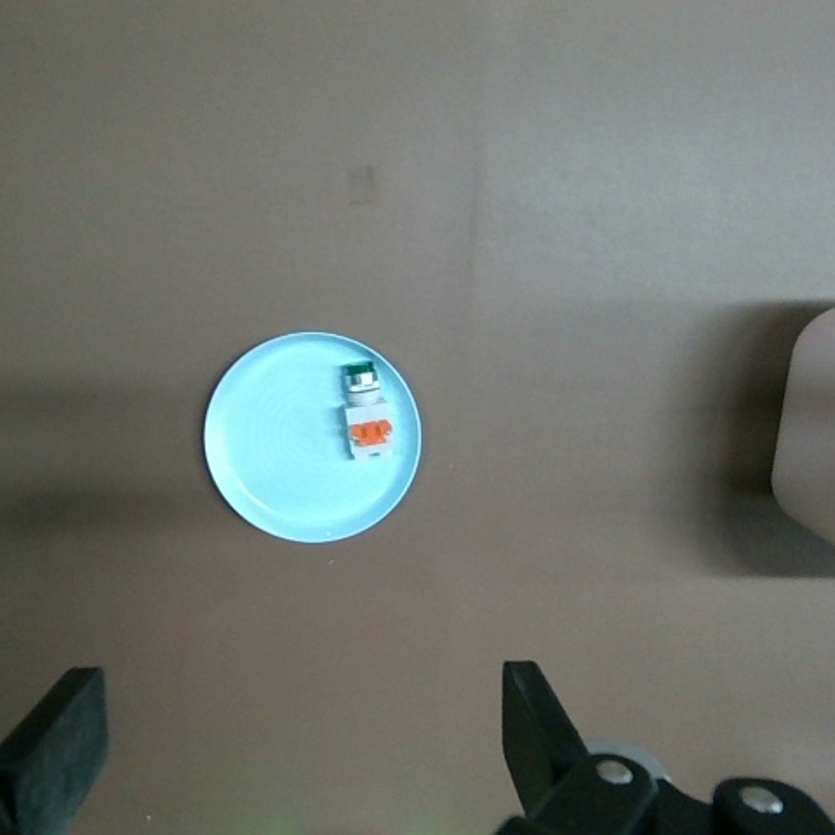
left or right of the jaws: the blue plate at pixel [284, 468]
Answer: left
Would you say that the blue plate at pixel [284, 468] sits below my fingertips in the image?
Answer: no
